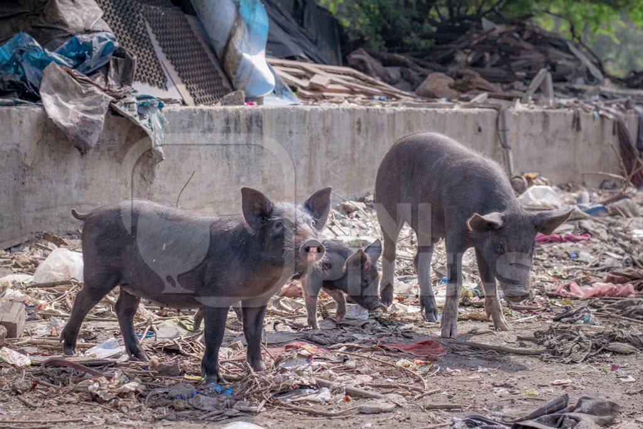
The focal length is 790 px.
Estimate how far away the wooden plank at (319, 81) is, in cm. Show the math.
Endpoints: (309, 78), (329, 84)
Actual size ~ 36.0 cm
Size in pixels = sqrt((329 - 309)**2 + (84 - 78)**2) = 21 px
Distance from the camera = focal length * actual size / size in pixels = 790 * 36.0 / 21 = 1354.3 cm
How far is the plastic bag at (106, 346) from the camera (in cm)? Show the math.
Endpoints: (85, 356), (117, 340)
Actual size ~ 26.4 cm
Size in pixels = sqrt((117 - 85)**2 + (356 - 340)**2) = 36 px
Distance from the camera = focal length * actual size / size in pixels = 790 * 26.4 / 36 = 579.3 cm
